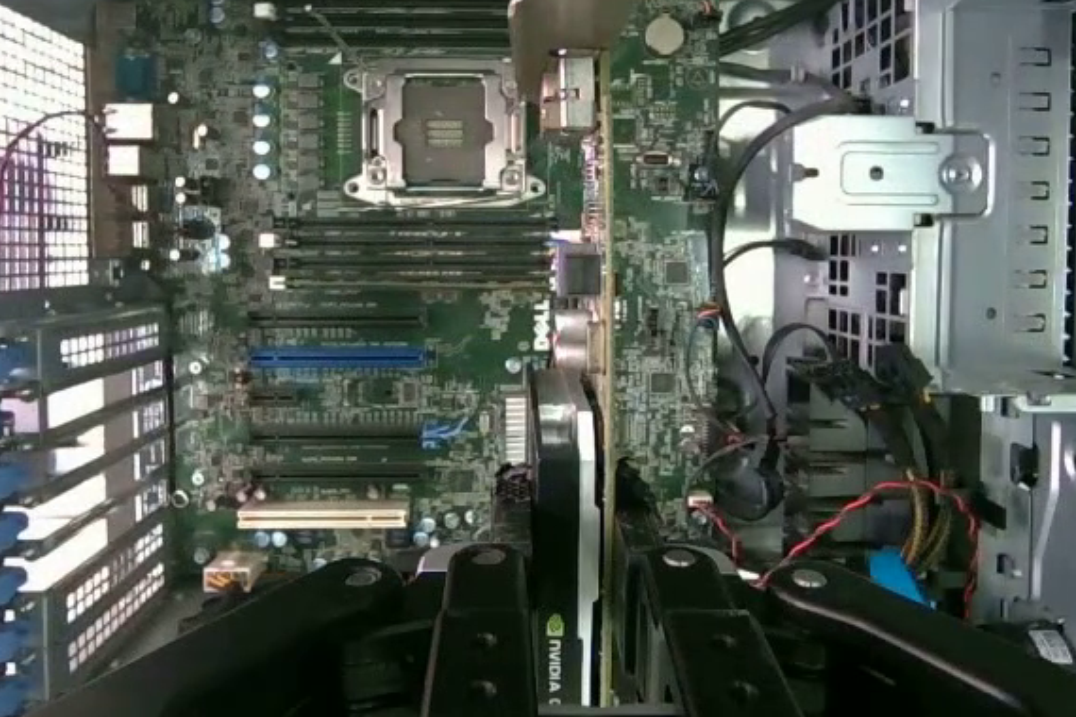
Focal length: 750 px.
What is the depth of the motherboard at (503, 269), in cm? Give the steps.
Physical span ≈ 28.5 cm
Edge pixels: (159, 269), (706, 269)
Apparent span = 706 - 159 = 547 px
Depth = focal length * physical span / apparent span = 750 * 28.5 / 547 = 39.1 cm
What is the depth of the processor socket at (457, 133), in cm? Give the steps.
Physical span ≈ 8.2 cm
Edge pixels: (363, 133), (523, 133)
Apparent span = 523 - 363 = 160 px
Depth = focal length * physical span / apparent span = 750 * 8.2 / 160 = 38.4 cm
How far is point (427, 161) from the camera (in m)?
0.384
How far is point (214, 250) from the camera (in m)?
0.382
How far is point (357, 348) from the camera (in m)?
0.387
